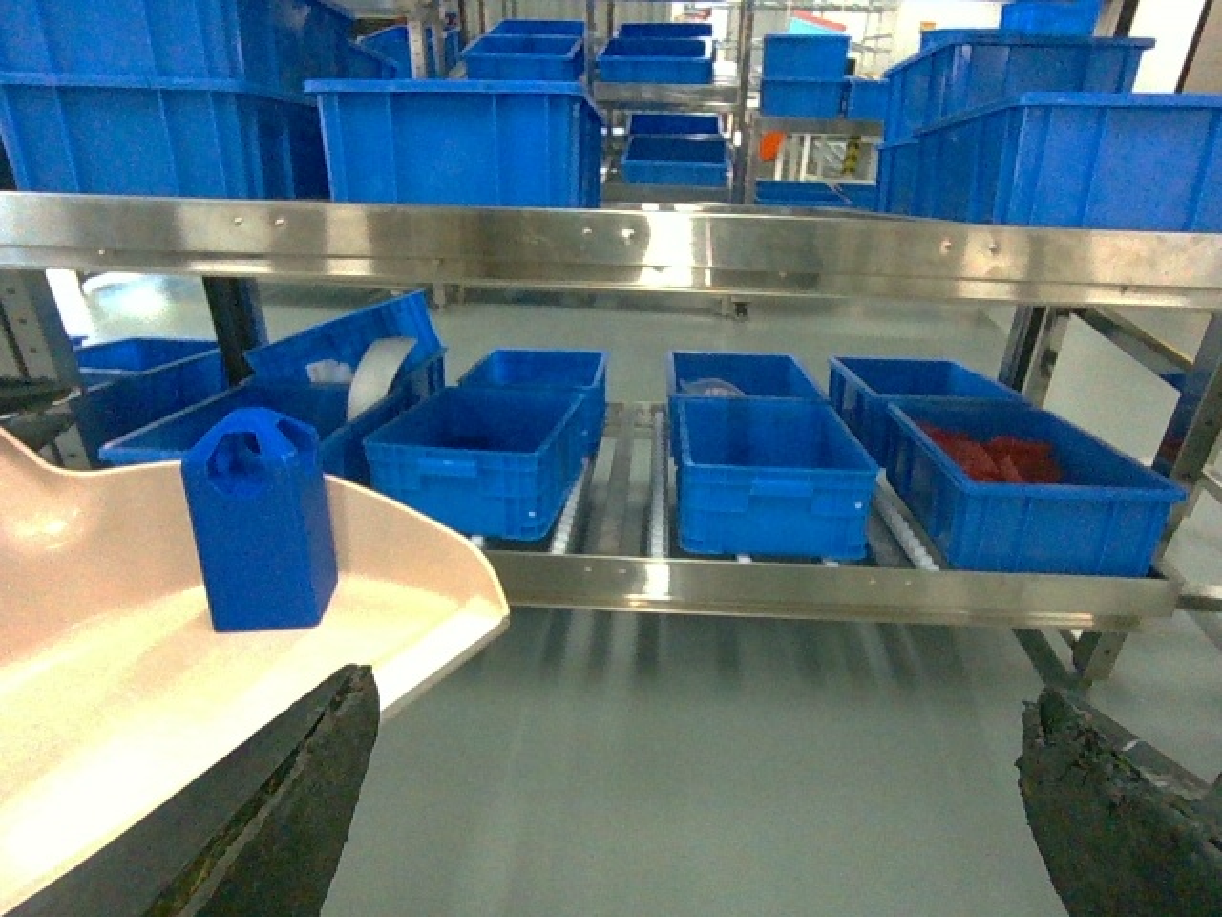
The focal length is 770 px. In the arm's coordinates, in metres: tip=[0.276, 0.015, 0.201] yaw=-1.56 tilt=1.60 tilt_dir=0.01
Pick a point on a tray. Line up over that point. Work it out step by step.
Tray: pixel (115, 669)
Going straight down, the gripper lands: below the picture
Error right in the picture ≈ -0.211 m
Error up in the picture ≈ 0.142 m
Picture right, in the arm's axes = (cos(yaw), sin(yaw)) = (cos(-1.56), sin(-1.56)) = (0.011, -1.000)
Picture up, in the arm's axes = (-sin(yaw), cos(yaw)) = (1.000, 0.011)
Move = error right * picture right + error up * picture up = -0.211 * (0.011, -1.000) + 0.142 * (1.000, 0.011) = (0.140, 0.213) m
Goal = tip + move = (0.276, 0.015) + (0.140, 0.213) = (0.416, 0.228) m
Distance to move = sqrt(0.140^2 + 0.213^2) = 0.255 m
Lined up before moving (within 0.02 m)? 0.255 >= 0.02, so no
